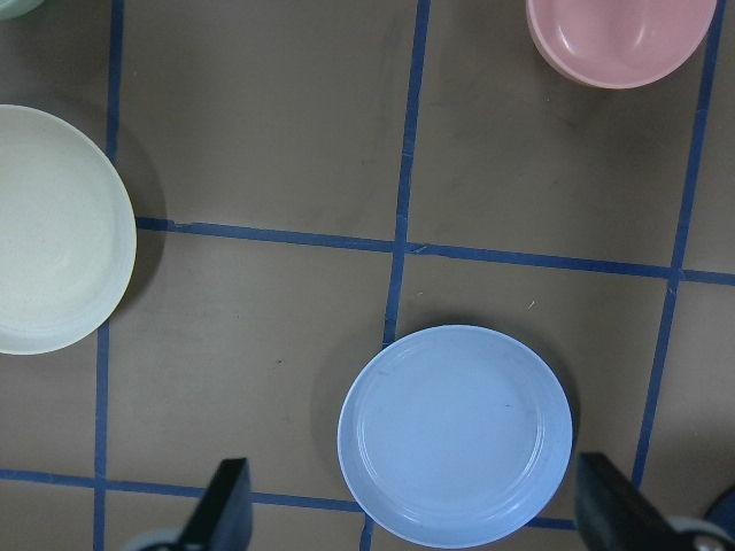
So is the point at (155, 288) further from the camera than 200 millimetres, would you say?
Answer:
Yes
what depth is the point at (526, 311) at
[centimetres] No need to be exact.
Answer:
46
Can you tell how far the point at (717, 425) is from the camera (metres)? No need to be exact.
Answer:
0.48
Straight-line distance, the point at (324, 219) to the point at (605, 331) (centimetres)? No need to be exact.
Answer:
26
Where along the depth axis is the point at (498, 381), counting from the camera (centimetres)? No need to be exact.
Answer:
47
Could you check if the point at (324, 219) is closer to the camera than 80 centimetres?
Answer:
Yes
